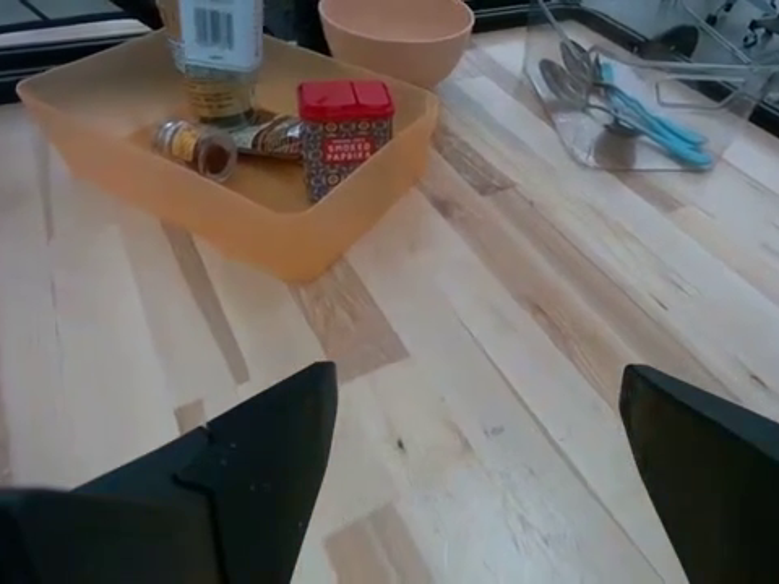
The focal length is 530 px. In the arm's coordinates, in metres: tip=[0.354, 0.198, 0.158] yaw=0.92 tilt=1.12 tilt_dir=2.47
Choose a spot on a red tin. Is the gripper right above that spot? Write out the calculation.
Red tin: at (346, 140)
Going straight down, the gripper lands: below the picture
Offset right in the picture ≈ -0.067 m
Offset up in the picture ≈ 0.277 m
Picture right, in the arm's axes = (cos(yaw), sin(yaw)) = (cos(0.92), sin(0.92)) = (0.606, 0.796)
Picture up, in the arm's axes = (-sin(yaw), cos(yaw)) = (-0.796, 0.606)
Move = offset right * picture right + offset up * picture up = -0.067 * (0.606, 0.796) + 0.277 * (-0.796, 0.606) = (-0.261, 0.115) m
Target = tip + move = (0.354, 0.198) + (-0.261, 0.115) = (0.093, 0.313) m
Distance to move = sqrt((-0.261)^2 + 0.115^2) = 0.285 m
Lined up (within 0.02 m)? 0.285 >= 0.02, so no
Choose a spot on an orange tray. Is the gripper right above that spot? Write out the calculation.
Orange tray: at (320, 219)
Going straight down, the gripper lands: below the picture
Offset right in the picture ≈ -0.074 m
Offset up in the picture ≈ 0.196 m
Picture right, in the arm's axes = (cos(yaw), sin(yaw)) = (cos(0.92), sin(0.92)) = (0.606, 0.796)
Picture up, in the arm's axes = (-sin(yaw), cos(yaw)) = (-0.796, 0.606)
Move = offset right * picture right + offset up * picture up = -0.074 * (0.606, 0.796) + 0.196 * (-0.796, 0.606) = (-0.201, 0.060) m
Target = tip + move = (0.354, 0.198) + (-0.201, 0.060) = (0.153, 0.258) m
Distance to move = sqrt((-0.201)^2 + 0.060^2) = 0.210 m
Lined up (within 0.02 m)? 0.210 >= 0.02, so no
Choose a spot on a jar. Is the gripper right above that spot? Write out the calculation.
Jar: at (216, 57)
Going straight down, the gripper lands: below the picture
Offset right in the picture ≈ -0.163 m
Offset up in the picture ≈ 0.318 m
Picture right, in the arm's axes = (cos(yaw), sin(yaw)) = (cos(0.92), sin(0.92)) = (0.606, 0.796)
Picture up, in the arm's axes = (-sin(yaw), cos(yaw)) = (-0.796, 0.606)
Move = offset right * picture right + offset up * picture up = -0.163 * (0.606, 0.796) + 0.318 * (-0.796, 0.606) = (-0.352, 0.063) m
Target = tip + move = (0.354, 0.198) + (-0.352, 0.063) = (0.002, 0.261) m
Distance to move = sqrt((-0.352)^2 + 0.063^2) = 0.358 m
Lined up (within 0.02 m)? 0.358 >= 0.02, so no
